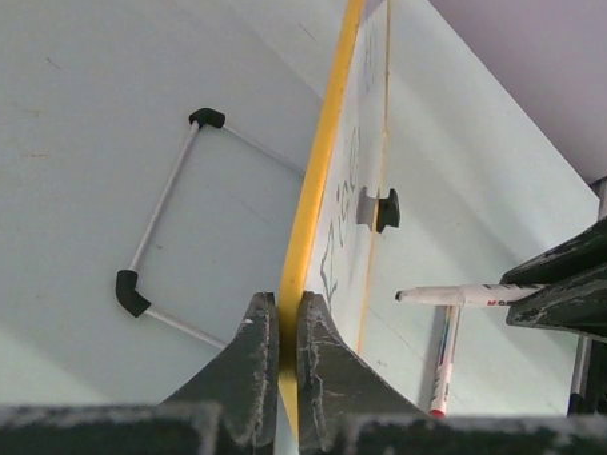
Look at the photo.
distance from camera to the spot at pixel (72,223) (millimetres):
305
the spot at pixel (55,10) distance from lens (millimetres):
360
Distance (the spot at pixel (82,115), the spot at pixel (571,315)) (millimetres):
282
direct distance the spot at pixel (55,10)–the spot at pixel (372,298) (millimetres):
284
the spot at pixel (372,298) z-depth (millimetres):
413
